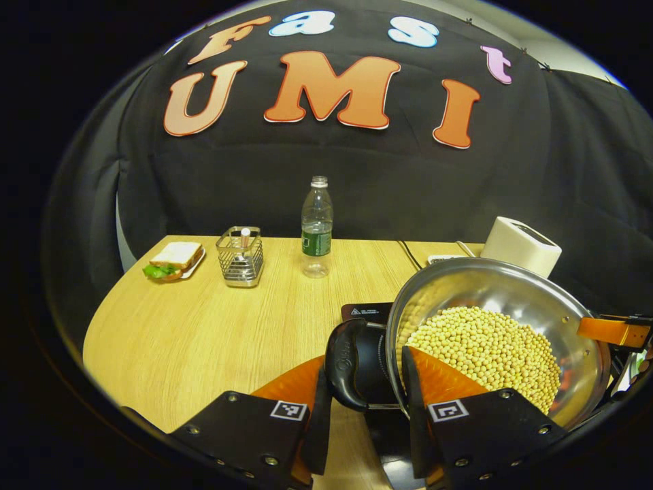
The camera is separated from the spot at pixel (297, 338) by 30.0 cm.
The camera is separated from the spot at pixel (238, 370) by 23.6 cm.
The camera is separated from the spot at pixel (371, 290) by 41.1 cm.
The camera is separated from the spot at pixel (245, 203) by 66.4 cm.
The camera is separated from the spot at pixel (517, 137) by 47.0 cm.
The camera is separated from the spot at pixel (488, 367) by 14.5 cm.
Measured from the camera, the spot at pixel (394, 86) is 45.8 cm away.
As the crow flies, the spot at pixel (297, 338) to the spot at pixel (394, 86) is 74.9 cm.
